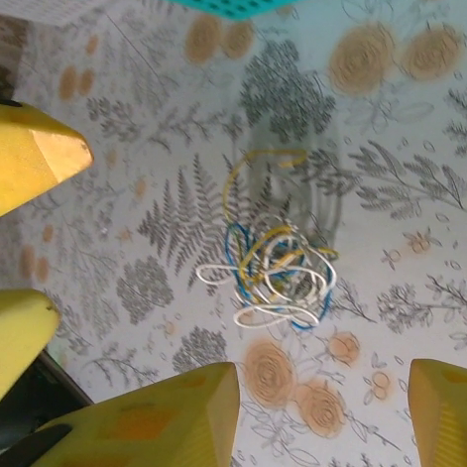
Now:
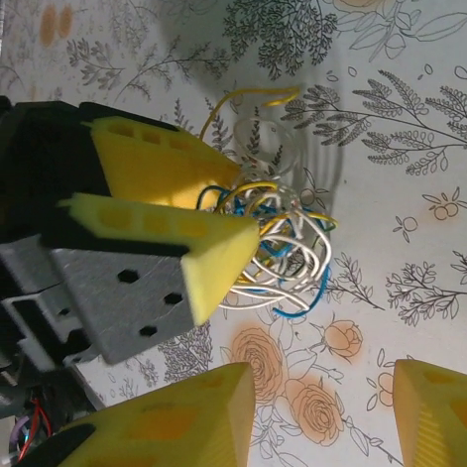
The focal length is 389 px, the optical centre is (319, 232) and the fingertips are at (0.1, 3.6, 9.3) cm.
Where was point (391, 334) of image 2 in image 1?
[382, 341]
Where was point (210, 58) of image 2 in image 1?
[228, 123]
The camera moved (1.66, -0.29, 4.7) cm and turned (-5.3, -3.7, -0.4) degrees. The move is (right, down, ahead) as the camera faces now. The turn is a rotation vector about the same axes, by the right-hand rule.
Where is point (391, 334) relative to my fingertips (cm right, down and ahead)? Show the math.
Match in image 1: (382, 341)
Lens distortion: small
Corrected for the turn = (382, 341) rotated by (5.3, 3.7, 0.4) degrees = (406, 305)
Disparity in y = 305 - 334 = -29 px
Pixels from centre = 305 - 232 = 73 px
Depth = (focal length × move down - pixels from centre × move ahead) / disparity = (389 × (-0.29) - 73 × 4.7) / (-29) = (-112.81 - 343.1) / (-29) = -455.91 / (-29) = 15.7 cm
Right of the camera = (x - centre x) × depth / focal length = (391 - 319) × 15.7 / 389 = 2.9 cm
Down from the camera = (y - centre y) × depth / focal length = (334 - 232) × 15.7 / 389 = 4.1 cm
Offset = (right, down, depth) - fingertips = (2.9, 4.1, 15.7) - (0.1, 3.6, 9.3) = (2.8, 0.5, 6.4) cm
Would closing now pinch that exact spot? no
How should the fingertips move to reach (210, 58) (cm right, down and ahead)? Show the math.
Match in image 1: (228, 123)
Lens distortion: small
Corrected for the turn = (228, 123) rotated by (5.3, 3.7, 0.4) degrees = (253, 84)
Disparity in x = 253 - 210 = 43 px
Pixels from centre = 253 - 319 = -66 px
Depth = (focal length × move right - pixels from centre × move ahead) / disparity = (389 × 1.66 - (-66) × 4.7) / 43 = (645.74 - (-310.2)) / 43 = 955.94 / 43 = 22.2 cm
Right of the camera = (x - centre x) × depth / focal length = (210 - 319) × 22.2 / 389 = -6.2 cm
Down from the camera = (y - centre y) × depth / focal length = (58 - 232) × 22.2 / 389 = -9.9 cm
Offset = (right, down, depth) - fingertips = (-6.2, -9.9, 22.2) - (0.1, 3.6, 9.3) = (-6.3, -13.5, 12.9) cm
Would closing now pinch that exact spot? no
